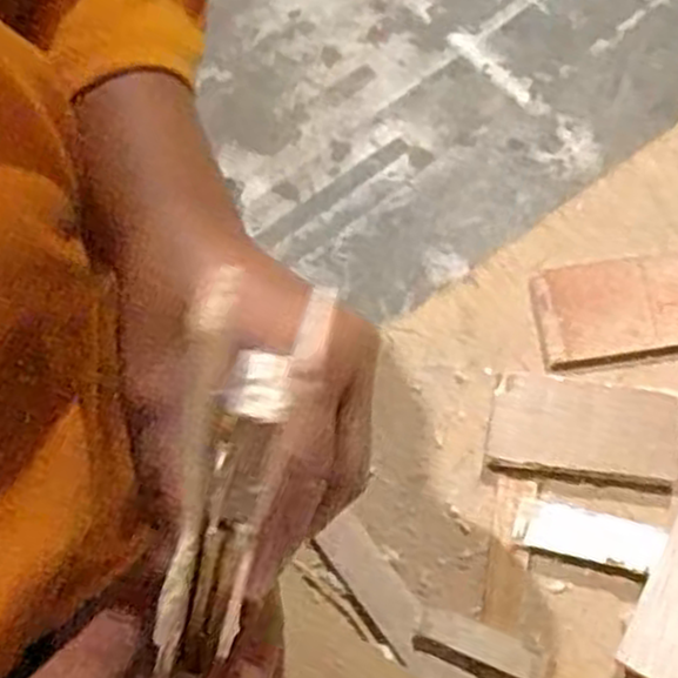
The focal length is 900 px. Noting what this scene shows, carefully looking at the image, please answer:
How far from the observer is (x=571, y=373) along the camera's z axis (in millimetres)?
445

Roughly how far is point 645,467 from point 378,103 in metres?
1.15

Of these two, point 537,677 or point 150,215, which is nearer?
point 150,215

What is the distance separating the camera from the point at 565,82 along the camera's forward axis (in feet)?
4.80

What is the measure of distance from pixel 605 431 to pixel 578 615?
3.43 inches

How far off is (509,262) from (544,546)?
5.88 inches

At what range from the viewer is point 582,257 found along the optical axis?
0.47 m

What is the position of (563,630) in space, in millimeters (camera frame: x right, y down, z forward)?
(105, 136, 411)

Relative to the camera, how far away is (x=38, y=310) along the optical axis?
1.039ft

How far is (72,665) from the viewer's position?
0.30 m

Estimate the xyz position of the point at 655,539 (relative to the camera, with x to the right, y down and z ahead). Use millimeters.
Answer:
(147, 94, 409)

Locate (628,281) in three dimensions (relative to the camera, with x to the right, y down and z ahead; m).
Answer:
(0.151, -0.030, 0.459)

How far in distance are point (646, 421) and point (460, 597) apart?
0.404 ft

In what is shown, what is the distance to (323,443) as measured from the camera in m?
0.28

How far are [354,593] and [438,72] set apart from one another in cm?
122.2

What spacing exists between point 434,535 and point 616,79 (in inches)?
48.03

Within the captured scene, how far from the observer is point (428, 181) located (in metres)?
1.42

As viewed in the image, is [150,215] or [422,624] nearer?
[150,215]

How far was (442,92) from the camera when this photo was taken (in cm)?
147.8

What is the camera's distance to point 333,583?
0.42 metres
